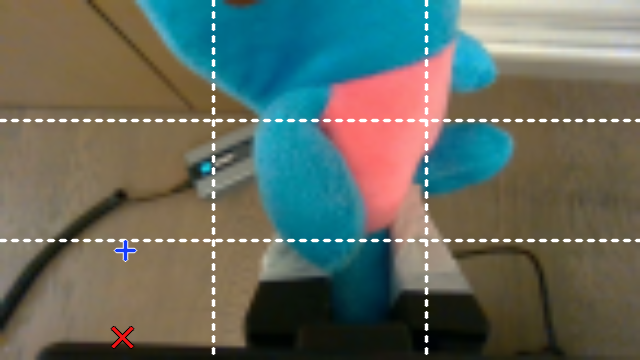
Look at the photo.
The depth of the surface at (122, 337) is 24.3 inches.
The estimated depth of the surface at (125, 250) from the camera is 25.8 inches.
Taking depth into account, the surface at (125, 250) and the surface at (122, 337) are 6.5 inches apart.
